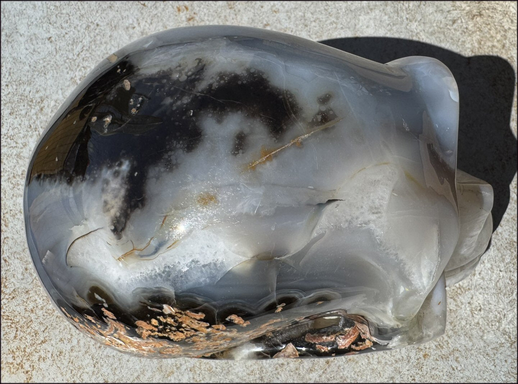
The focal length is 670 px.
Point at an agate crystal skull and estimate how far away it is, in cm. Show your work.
Location: (256, 200)
Edge pixels: (27, 196), (491, 200)
Size in the image = sqrt((491 - 27)^2 + (200 - 196)^2) = 464 px
Real size ≈ 12.8 cm
Depth = focal length * real size / size in the image = 670 * 12.8 / 464 = 18.5 cm
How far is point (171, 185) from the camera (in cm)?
17.3
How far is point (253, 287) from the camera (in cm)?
18.3
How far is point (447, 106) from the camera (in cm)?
20.2
